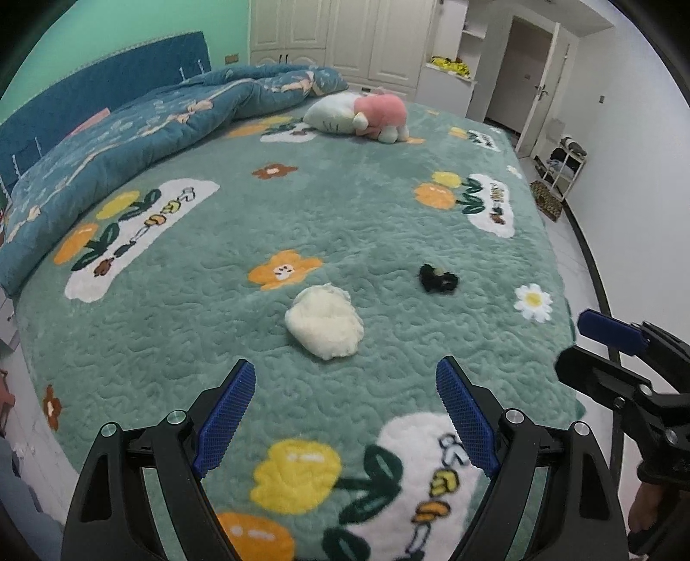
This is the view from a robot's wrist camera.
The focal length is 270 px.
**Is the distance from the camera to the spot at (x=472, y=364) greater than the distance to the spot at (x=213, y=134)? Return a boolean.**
false

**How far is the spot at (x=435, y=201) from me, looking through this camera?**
From where the picture was taken, the spot at (x=435, y=201) is about 41.9 cm away.

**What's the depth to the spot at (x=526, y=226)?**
The distance from the camera to the spot at (x=526, y=226) is 41.2 cm.

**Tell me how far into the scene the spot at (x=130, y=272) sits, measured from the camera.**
From the viewpoint of this photo, the spot at (x=130, y=272) is 28.2 cm away.

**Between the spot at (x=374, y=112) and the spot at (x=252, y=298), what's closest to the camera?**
The spot at (x=374, y=112) and the spot at (x=252, y=298) differ in depth, and the closer of them is the spot at (x=252, y=298).

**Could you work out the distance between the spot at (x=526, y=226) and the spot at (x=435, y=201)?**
The spot at (x=435, y=201) lies at a distance from the spot at (x=526, y=226) of about 19.7 cm.

